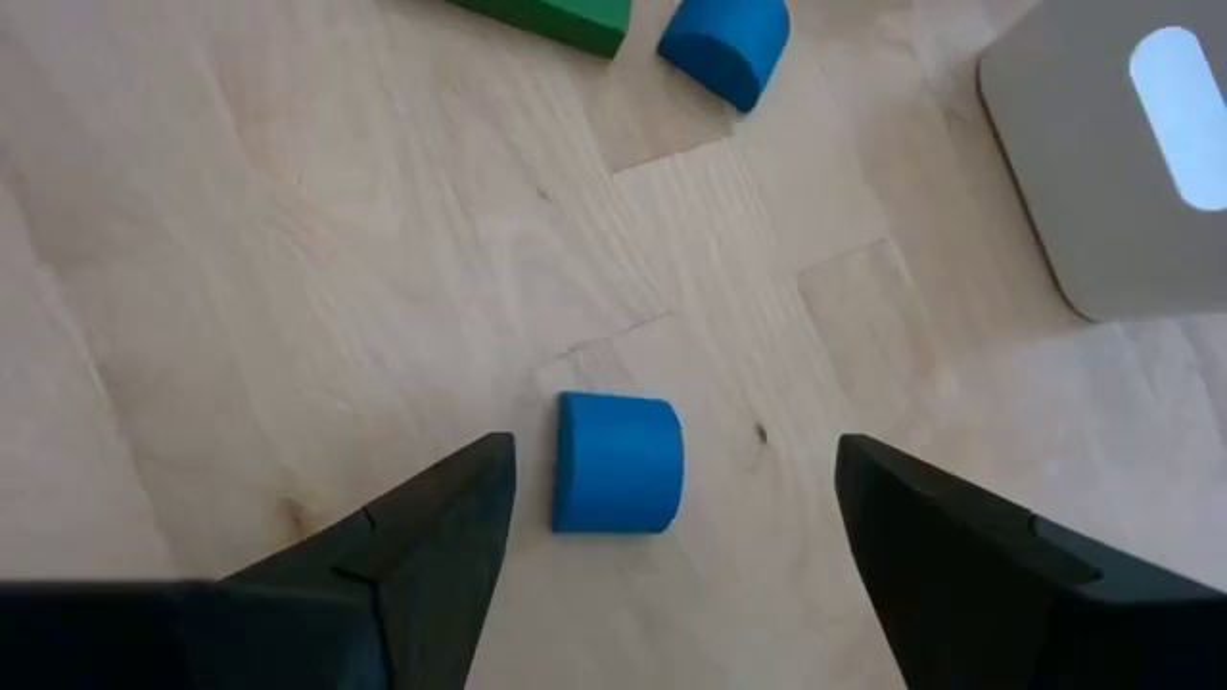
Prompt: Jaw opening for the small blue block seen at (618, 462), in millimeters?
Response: 33 millimeters

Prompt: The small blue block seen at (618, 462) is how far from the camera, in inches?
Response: 6.0 inches

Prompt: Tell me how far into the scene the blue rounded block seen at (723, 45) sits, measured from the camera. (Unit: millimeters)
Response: 186 millimeters

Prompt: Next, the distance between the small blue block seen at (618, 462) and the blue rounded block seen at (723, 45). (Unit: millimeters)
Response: 129 millimeters

